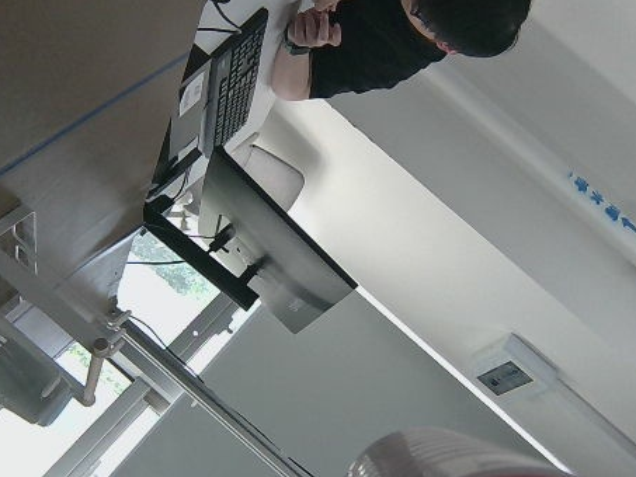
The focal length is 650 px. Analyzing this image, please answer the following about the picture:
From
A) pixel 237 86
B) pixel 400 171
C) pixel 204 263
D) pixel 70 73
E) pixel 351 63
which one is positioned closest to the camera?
pixel 70 73

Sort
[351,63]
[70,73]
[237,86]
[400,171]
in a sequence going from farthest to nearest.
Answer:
[400,171], [351,63], [237,86], [70,73]

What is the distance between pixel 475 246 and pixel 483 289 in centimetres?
22.0

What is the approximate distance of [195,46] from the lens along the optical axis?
3.100 feet

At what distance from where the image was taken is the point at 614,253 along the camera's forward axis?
2497 millimetres

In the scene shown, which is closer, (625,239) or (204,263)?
(204,263)

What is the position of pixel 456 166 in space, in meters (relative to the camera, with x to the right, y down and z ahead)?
(0.513, -0.267, 2.441)

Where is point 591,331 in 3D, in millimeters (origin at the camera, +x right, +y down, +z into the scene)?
(981, 336, 2362)

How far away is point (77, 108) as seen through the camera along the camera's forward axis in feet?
2.106

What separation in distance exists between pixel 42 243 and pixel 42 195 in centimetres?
12.0

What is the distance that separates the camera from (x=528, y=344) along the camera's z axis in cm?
261.7

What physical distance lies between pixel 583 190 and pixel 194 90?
1.863 m

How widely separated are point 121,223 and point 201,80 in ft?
0.842

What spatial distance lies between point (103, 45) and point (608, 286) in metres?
2.263

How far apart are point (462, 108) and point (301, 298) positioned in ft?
4.952

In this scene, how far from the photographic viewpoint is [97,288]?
1.180 meters

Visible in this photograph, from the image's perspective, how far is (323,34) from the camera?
131.3cm

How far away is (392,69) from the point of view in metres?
1.529

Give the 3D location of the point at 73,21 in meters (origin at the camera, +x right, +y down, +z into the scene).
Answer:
(-0.199, -0.177, 0.532)

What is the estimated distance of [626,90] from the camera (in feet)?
8.198

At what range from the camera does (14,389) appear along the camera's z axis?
68.3 cm

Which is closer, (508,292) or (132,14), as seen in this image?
(132,14)

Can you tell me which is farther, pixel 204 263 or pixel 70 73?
pixel 204 263
